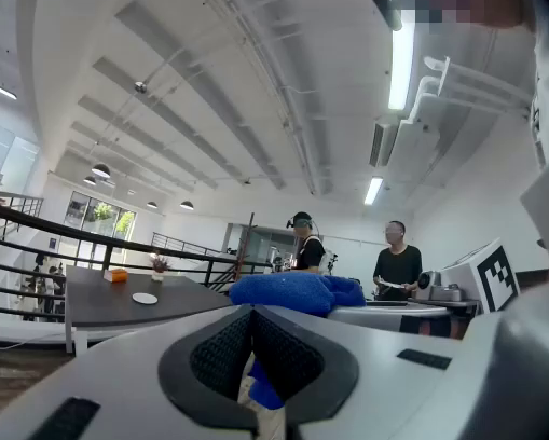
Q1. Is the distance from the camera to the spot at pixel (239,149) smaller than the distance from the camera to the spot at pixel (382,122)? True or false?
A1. false

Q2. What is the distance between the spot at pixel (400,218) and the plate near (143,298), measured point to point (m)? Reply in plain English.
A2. My estimate is 5.64 meters.

